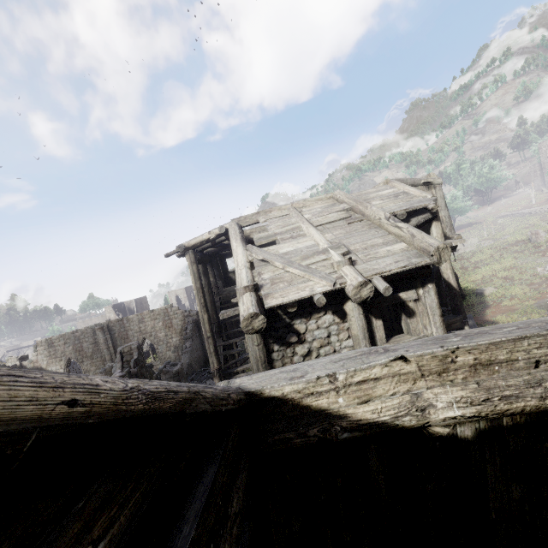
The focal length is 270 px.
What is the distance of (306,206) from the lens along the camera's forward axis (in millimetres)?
11445

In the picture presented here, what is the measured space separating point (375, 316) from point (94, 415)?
22.8 ft

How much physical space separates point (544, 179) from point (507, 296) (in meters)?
79.1

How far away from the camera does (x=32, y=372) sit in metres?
0.97

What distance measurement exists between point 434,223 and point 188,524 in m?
10.9

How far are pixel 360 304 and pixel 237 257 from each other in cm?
395

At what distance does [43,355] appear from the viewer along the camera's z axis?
30.0 metres

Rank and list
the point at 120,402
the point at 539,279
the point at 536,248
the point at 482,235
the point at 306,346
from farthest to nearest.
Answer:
the point at 482,235, the point at 536,248, the point at 539,279, the point at 306,346, the point at 120,402

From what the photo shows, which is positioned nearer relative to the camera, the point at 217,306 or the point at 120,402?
the point at 120,402

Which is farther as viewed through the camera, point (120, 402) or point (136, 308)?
point (136, 308)

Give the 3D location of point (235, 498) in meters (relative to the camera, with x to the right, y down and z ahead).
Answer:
(-0.30, 1.75, 2.13)

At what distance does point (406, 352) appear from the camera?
107 inches

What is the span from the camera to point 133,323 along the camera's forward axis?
30.5 metres

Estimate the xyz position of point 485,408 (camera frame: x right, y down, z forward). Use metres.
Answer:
(2.04, 1.30, 2.64)

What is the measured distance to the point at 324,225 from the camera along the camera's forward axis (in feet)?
31.4

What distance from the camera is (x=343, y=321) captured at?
6941 millimetres

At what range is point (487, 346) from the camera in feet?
8.69

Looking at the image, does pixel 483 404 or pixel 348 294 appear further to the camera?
pixel 348 294

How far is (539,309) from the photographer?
50.3ft

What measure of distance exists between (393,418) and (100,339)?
113 ft

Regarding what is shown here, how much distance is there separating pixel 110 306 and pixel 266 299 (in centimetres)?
6085

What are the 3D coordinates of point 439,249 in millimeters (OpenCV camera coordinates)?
(3933, -579, 6504)

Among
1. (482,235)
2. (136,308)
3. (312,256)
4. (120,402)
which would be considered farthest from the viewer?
(136,308)
